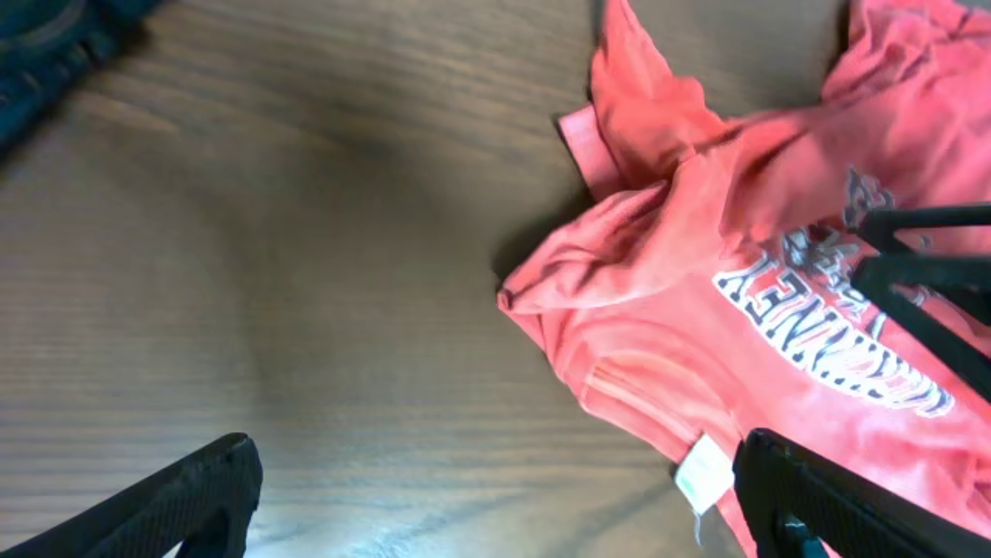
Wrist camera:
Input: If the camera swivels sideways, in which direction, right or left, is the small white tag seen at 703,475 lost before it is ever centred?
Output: left
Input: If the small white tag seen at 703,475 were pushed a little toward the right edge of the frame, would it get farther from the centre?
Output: yes
